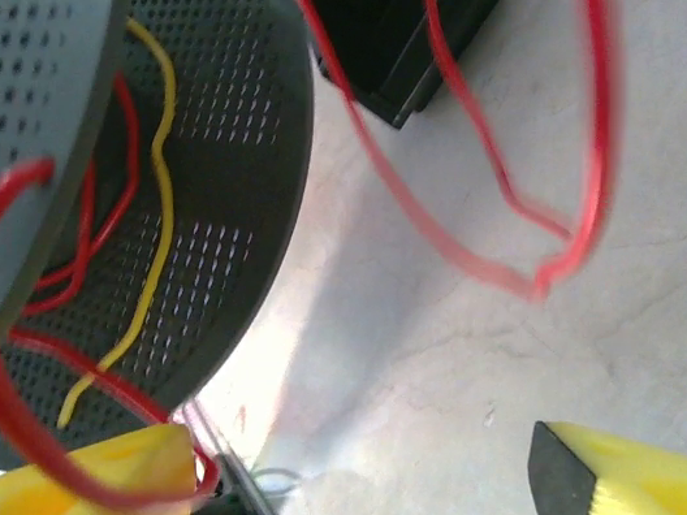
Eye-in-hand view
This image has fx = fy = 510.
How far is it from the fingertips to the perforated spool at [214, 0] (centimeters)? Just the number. 13.1
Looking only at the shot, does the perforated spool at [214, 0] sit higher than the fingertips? yes
